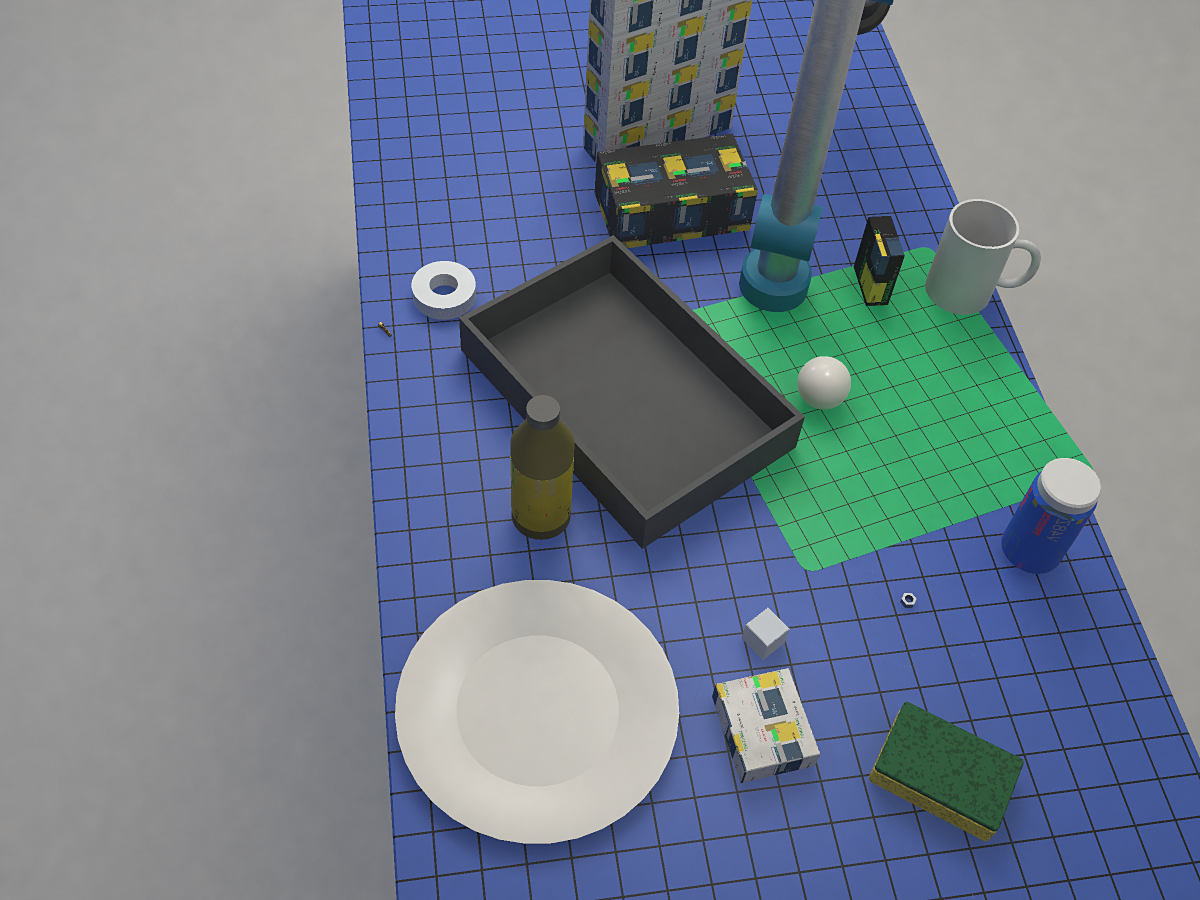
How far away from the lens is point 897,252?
4.693ft

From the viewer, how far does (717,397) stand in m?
1.402

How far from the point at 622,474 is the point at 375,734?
847 millimetres

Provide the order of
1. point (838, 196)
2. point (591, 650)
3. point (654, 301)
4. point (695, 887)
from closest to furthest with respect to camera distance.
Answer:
1. point (695, 887)
2. point (591, 650)
3. point (654, 301)
4. point (838, 196)

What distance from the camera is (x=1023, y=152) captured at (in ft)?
9.259

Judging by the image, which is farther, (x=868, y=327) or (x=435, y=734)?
(x=868, y=327)

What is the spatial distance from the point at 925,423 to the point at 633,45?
0.532 metres

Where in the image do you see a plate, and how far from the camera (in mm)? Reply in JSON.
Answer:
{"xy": [537, 711], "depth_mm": 1183}

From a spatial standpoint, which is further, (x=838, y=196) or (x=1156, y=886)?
(x=838, y=196)

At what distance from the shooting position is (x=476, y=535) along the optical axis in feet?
4.239

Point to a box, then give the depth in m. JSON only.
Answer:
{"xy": [675, 190], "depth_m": 1.493}

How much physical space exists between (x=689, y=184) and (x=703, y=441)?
325 mm

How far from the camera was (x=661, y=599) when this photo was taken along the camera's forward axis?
4.135ft

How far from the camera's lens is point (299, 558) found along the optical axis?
2155 mm

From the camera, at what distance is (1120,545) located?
2247 mm

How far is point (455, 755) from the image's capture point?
3.775ft

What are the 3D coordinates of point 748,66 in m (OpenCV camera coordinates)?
(0.198, -0.511, 1.733)

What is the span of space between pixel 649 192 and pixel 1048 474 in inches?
21.83

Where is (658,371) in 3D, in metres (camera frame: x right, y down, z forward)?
(0.064, -0.086, 1.419)
